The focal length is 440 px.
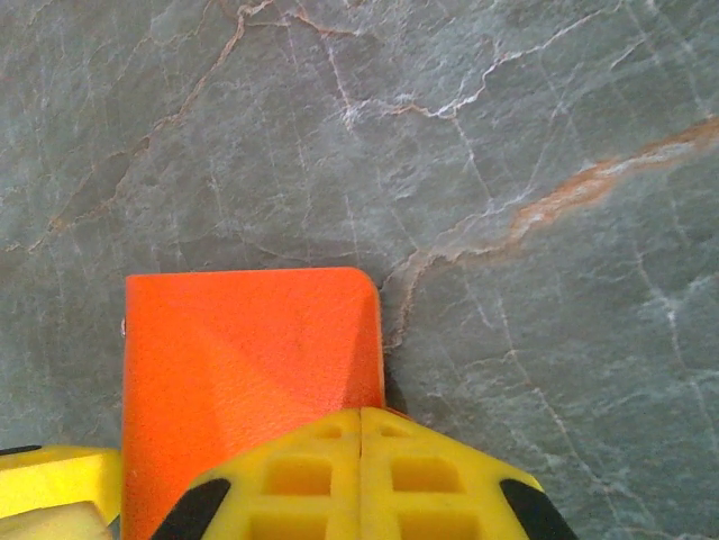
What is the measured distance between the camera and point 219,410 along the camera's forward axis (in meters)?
0.107

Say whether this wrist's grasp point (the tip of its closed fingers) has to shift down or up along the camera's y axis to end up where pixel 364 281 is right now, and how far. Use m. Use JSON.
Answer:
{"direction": "up", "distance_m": 0.032}

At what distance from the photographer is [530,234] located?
0.086m

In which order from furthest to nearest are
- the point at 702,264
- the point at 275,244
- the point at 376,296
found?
the point at 275,244 > the point at 376,296 > the point at 702,264

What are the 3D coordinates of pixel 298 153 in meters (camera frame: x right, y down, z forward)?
(-0.018, -0.030, 0.117)

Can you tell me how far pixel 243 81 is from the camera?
0.129 meters

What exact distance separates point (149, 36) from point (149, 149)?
1.58 inches

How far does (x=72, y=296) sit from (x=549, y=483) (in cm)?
18.3

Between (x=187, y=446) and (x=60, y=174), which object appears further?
(x=60, y=174)

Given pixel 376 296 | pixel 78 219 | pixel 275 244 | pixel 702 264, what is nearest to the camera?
pixel 702 264

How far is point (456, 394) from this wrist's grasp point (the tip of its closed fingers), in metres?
0.021

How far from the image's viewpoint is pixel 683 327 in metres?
0.073

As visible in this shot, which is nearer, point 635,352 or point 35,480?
point 635,352

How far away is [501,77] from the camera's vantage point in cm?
9.0

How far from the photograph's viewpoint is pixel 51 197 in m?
0.188

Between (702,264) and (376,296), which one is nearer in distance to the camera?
(702,264)

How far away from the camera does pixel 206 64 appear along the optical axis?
13.8cm

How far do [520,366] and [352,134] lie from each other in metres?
0.066

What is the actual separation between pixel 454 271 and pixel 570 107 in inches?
1.53

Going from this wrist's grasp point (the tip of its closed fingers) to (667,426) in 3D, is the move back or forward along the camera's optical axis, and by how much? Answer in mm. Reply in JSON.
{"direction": "back", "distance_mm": 19}

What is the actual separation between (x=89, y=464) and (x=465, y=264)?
12.7cm

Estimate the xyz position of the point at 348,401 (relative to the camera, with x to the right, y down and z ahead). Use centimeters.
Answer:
(-0.3, 3.0, 9.8)

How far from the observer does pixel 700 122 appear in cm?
7.3

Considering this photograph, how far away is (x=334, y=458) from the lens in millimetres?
70

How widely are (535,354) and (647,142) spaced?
43 mm

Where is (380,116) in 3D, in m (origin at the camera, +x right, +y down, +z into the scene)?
(0.004, -0.036, 0.105)

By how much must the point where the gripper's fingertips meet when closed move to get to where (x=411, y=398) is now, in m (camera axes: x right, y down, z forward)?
(0.010, -0.005, 0.005)
